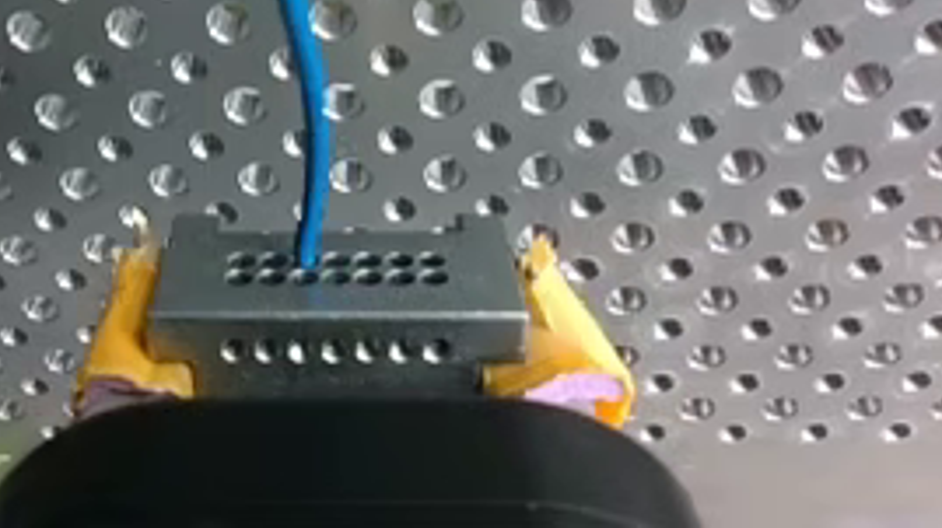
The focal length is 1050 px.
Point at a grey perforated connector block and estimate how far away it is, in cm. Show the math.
Pixel: (383, 323)
Endpoints: (152, 307), (523, 307)
Apparent span = 523 - 152 = 371 px
Actual span ≈ 4.0 cm
Distance = focal length × actual span / apparent span = 1050 × 4.0 / 371 = 11.3 cm
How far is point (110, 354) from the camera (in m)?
0.116
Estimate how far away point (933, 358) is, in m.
0.249
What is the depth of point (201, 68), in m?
0.213
